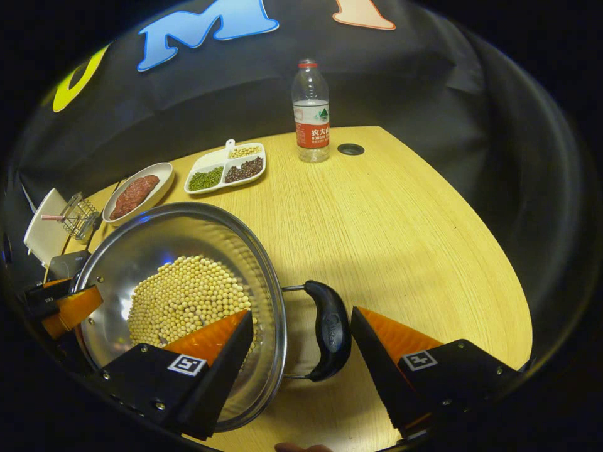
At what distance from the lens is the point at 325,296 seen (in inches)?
5.25

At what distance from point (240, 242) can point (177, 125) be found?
0.454 metres

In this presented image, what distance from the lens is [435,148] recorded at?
0.473 meters

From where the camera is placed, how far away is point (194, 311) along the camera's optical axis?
0.177 m

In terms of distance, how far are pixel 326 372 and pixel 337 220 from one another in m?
0.198

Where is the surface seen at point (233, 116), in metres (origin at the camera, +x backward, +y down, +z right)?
(-0.406, -0.305, -0.164)

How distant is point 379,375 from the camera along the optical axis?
0.074m

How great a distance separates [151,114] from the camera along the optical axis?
0.325 m

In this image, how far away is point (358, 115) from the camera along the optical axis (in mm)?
454

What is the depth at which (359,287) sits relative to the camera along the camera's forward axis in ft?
0.618

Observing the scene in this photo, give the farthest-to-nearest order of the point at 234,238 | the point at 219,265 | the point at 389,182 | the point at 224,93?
1. the point at 224,93
2. the point at 389,182
3. the point at 219,265
4. the point at 234,238

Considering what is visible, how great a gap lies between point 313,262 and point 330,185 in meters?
0.150

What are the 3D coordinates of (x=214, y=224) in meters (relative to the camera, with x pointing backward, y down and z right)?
(-0.189, -0.002, -0.087)

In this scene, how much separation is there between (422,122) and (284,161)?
1.421ft

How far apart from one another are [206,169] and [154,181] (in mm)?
151

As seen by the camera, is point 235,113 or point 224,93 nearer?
point 224,93

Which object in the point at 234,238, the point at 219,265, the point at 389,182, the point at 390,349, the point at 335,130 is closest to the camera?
the point at 390,349

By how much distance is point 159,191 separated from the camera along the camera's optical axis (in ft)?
1.027

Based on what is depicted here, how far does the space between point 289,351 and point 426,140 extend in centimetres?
65.2

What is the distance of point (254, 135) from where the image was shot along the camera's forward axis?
465mm

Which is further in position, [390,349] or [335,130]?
[335,130]

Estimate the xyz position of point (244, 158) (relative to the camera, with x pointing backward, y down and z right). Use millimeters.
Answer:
(-367, -152, -112)

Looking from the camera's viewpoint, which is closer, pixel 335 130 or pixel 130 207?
pixel 130 207
